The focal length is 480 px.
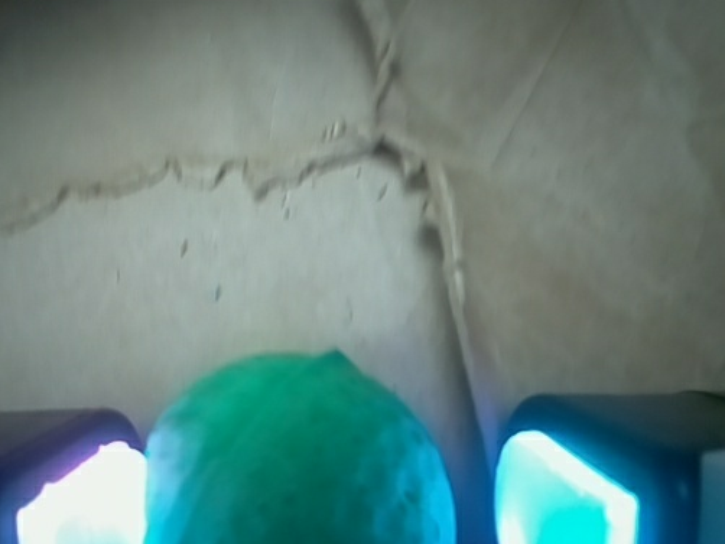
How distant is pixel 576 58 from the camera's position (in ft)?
0.357

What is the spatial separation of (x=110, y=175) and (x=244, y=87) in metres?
0.035

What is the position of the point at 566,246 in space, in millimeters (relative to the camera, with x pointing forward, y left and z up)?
(99, -41, 5)

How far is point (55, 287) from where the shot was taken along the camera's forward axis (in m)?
0.091

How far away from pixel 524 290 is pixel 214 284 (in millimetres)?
62

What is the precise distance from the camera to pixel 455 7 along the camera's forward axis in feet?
0.364

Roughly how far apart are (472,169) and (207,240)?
5.8 cm

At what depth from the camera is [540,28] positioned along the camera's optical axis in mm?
110

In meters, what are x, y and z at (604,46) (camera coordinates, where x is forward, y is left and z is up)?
(0.110, -0.055, 0.051)

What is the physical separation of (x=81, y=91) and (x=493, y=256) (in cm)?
9.9

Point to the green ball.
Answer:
(299, 485)

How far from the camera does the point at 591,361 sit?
9.4 cm

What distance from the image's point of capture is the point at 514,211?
0.100 metres

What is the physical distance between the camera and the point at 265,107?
0.102 m

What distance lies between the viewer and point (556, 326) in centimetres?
9.5
